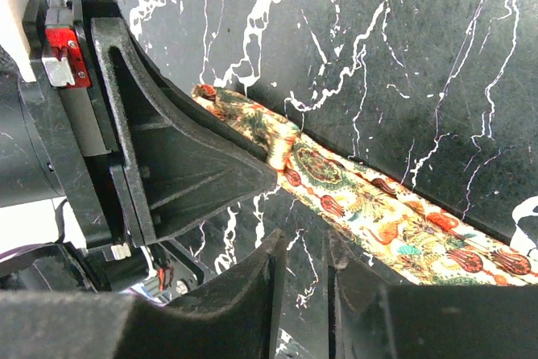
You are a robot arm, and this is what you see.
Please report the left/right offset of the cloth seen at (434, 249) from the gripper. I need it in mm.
68 mm right

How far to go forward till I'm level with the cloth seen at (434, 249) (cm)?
~1.3 cm

